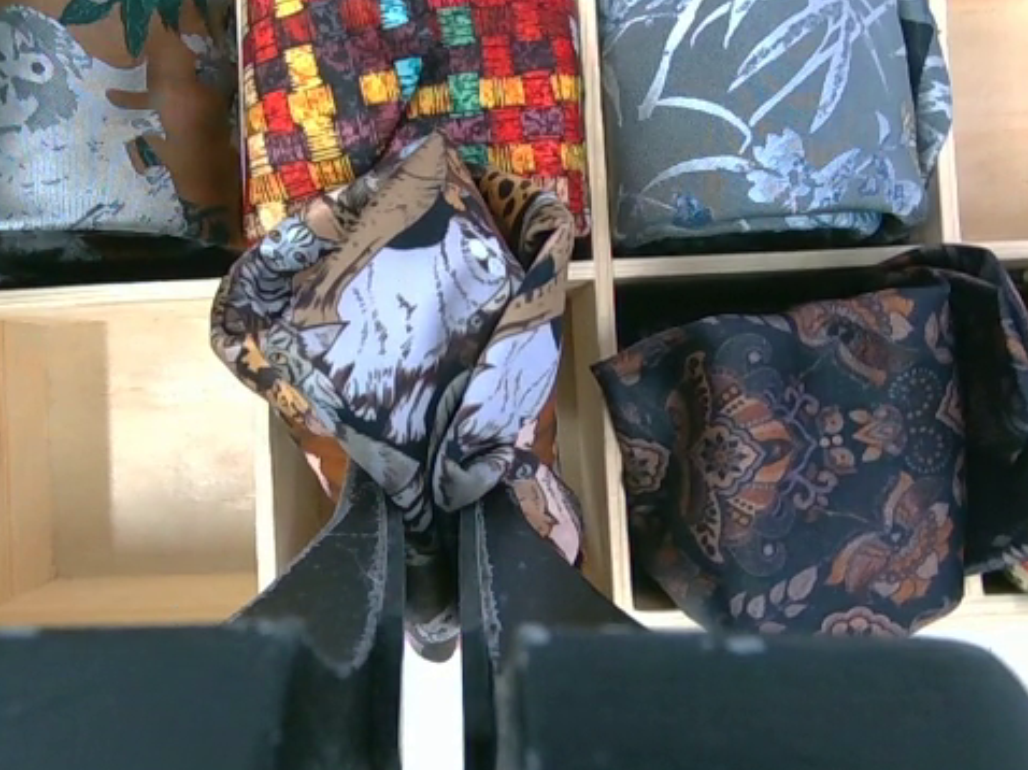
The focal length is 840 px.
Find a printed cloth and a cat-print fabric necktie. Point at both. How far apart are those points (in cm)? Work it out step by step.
Printed cloth: pixel (398, 29), depth ≈ 16.0 cm
Cat-print fabric necktie: pixel (394, 317), depth ≈ 11.5 cm
Gap across the image ≈ 5.7 cm
Depth gap = 16.0 − 11.5 = 4.5 cm
Distance = √(gap across the image² + depth gap²) = √(5.7² + 4.5²) = 7.3 cm
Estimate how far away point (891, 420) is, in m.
0.157
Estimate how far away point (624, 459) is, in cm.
17.8
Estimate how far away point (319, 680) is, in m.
0.042
